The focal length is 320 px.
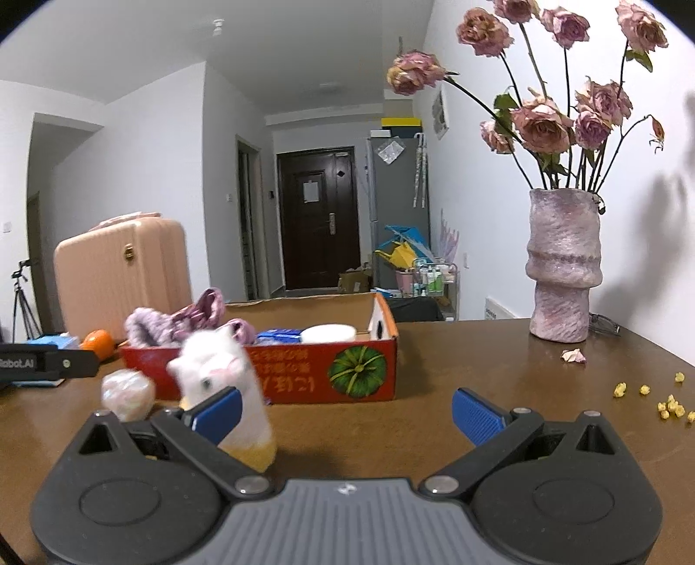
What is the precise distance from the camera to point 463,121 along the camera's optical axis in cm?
144.3

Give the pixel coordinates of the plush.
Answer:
[224, 383]

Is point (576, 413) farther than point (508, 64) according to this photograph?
No

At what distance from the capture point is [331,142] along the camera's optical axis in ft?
13.88

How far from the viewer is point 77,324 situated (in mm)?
496

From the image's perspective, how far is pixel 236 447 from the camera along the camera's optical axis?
0.614 ft

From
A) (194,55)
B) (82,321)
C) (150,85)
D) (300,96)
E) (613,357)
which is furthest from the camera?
(300,96)

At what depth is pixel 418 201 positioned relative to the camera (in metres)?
2.79

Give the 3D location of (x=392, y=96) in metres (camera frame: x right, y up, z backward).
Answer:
(0.500, 2.461, -3.039)

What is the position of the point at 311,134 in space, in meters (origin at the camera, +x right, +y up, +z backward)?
(-0.547, 2.614, -4.197)

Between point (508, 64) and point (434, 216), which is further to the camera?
point (434, 216)

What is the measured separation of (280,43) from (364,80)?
128.0 centimetres

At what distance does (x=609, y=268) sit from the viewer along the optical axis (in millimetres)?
516

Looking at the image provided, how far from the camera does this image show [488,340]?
470mm

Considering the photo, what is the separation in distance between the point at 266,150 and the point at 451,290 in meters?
3.47

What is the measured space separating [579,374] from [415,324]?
1.001 feet

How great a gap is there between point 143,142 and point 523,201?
3.17 meters

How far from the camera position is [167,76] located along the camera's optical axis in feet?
6.98
